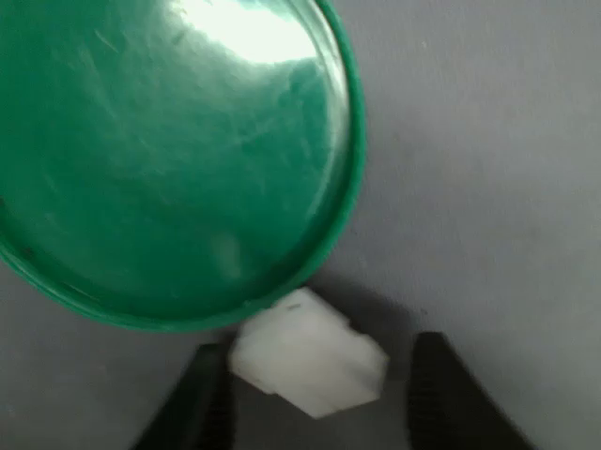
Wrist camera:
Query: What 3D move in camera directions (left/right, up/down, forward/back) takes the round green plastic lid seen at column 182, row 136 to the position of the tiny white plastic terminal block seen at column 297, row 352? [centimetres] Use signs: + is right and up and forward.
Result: (2.5, -4.6, -0.3)
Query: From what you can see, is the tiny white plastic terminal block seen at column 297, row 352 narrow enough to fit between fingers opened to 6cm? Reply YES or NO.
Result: YES
